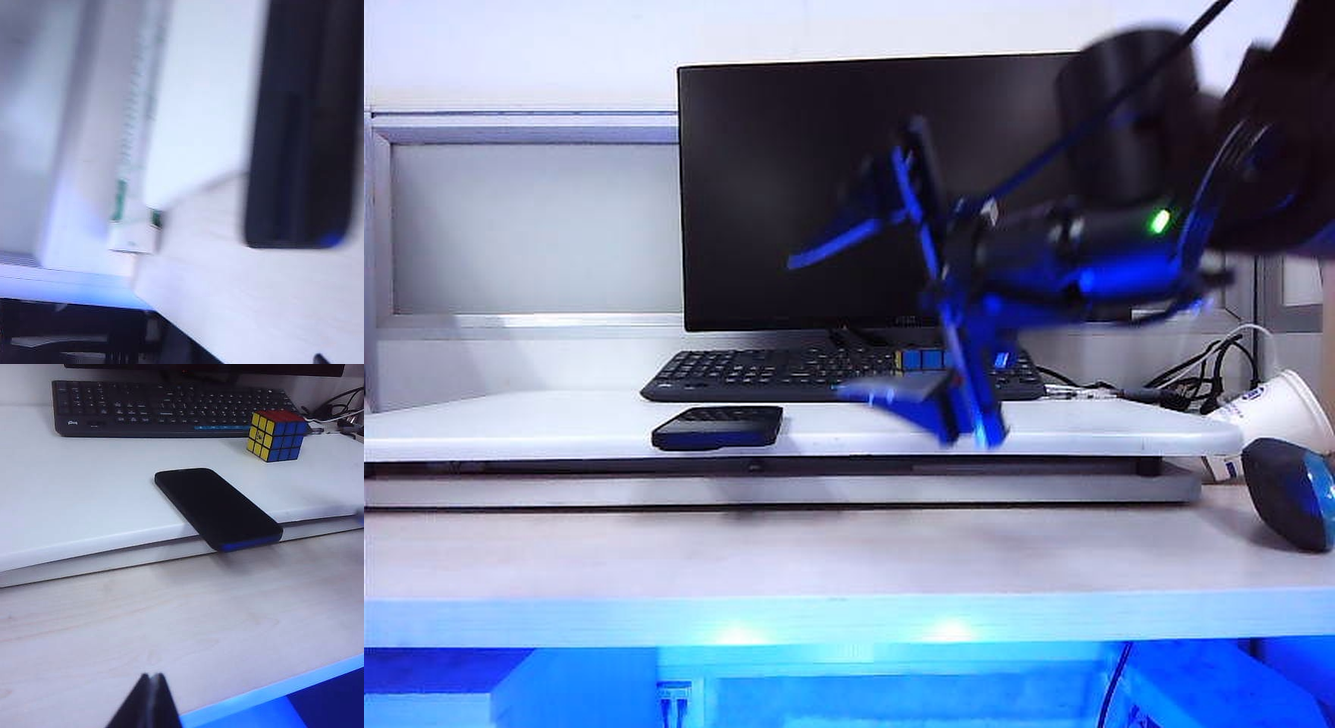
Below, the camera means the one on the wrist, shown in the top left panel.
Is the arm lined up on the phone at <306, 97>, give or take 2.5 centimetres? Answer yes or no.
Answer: No.
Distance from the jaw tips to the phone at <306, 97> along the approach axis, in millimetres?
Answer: About 125 millimetres along the axis.
